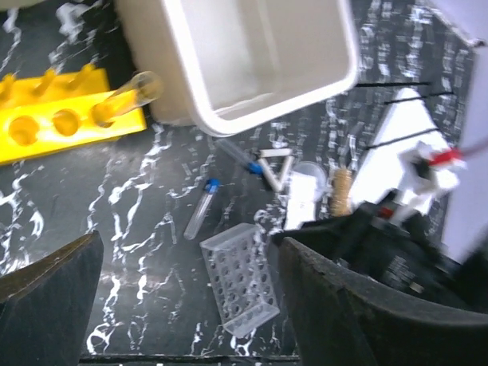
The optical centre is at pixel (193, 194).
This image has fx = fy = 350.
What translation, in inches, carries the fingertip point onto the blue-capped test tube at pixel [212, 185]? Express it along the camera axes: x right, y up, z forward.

1.1, 1.2, 11.9

